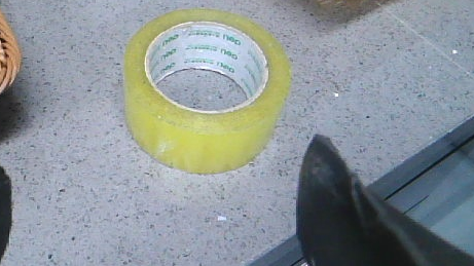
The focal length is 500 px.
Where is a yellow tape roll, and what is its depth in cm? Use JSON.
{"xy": [203, 142], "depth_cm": 30.4}
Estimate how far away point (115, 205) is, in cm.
31.6
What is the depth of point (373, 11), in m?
0.442
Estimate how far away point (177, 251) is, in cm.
29.9
